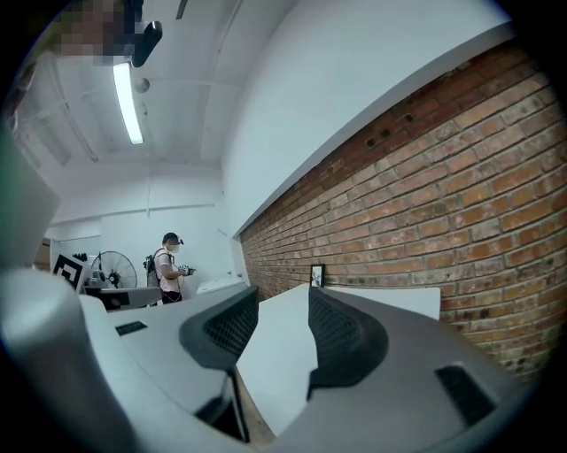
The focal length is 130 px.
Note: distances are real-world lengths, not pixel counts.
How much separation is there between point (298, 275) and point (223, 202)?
2141 millimetres

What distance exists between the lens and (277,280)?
1287 mm

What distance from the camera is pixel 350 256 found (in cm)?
61.7

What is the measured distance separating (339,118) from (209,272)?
8.203 feet

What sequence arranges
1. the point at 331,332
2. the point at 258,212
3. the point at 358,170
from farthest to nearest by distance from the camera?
the point at 258,212
the point at 358,170
the point at 331,332

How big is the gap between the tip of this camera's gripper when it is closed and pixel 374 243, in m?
0.561

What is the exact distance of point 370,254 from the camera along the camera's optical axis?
0.527 metres

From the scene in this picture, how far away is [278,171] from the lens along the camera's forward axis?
32.10 inches

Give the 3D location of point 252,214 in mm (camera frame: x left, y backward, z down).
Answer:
(334, -1287, -103)

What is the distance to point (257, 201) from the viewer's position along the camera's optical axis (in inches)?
44.70

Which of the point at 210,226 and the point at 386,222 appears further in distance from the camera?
the point at 210,226

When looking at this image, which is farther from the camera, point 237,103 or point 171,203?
point 171,203

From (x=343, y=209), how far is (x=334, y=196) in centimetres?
8.2

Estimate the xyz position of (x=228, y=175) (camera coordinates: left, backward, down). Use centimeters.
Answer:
(95.6, -203.3, -81.8)

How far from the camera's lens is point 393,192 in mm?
424

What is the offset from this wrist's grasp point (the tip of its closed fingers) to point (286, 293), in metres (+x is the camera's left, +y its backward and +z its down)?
(-0.011, -0.708, 0.393)

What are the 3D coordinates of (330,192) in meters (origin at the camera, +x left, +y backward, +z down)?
(-0.235, -0.684, -0.174)

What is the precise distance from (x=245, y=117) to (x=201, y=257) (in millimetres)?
2171

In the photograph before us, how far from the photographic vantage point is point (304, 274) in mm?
931

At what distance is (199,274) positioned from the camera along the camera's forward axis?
6.297 feet

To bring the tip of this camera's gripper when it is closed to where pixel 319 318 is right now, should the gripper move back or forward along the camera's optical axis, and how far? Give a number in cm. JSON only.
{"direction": "back", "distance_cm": 2.7}

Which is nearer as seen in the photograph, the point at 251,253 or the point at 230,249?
the point at 251,253

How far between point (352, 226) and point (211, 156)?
2.882m

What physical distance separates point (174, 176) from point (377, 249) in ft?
10.371

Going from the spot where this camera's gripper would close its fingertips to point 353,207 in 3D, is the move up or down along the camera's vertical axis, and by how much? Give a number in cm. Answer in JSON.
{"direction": "up", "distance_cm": 13.4}

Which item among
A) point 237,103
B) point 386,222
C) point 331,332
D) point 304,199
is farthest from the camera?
point 237,103

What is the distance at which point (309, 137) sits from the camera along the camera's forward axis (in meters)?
0.565
